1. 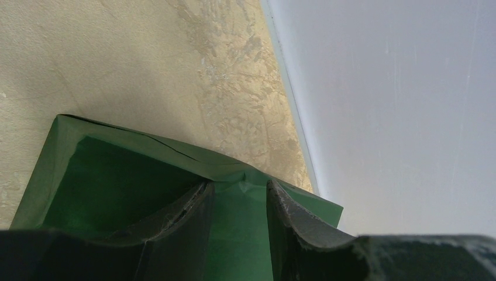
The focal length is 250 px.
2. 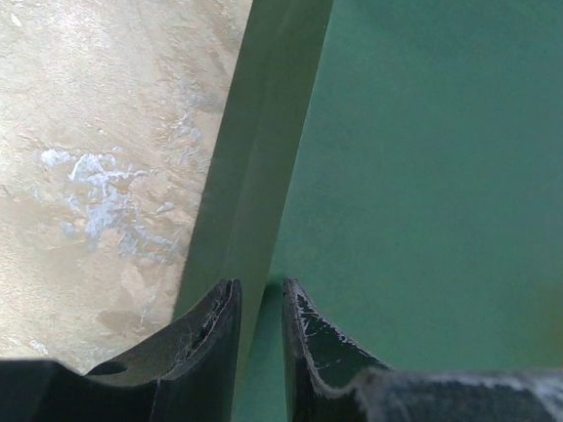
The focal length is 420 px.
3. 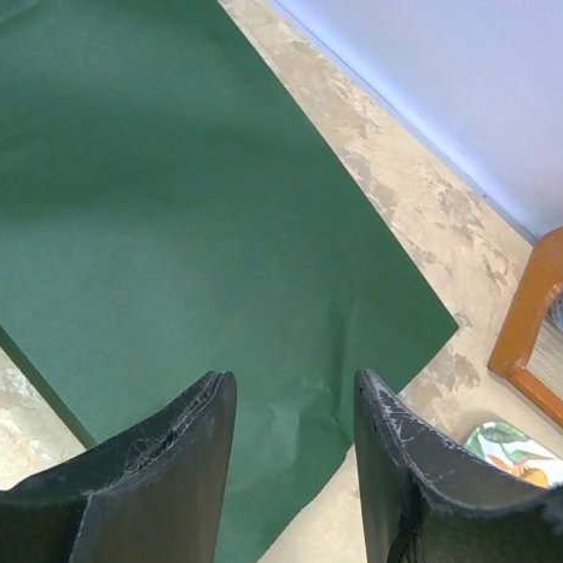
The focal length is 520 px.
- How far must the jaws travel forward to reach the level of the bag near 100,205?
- approximately 6.2 inches
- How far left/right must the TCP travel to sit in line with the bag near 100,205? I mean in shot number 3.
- left by 4.7 inches
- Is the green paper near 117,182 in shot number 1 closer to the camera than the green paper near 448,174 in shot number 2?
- yes
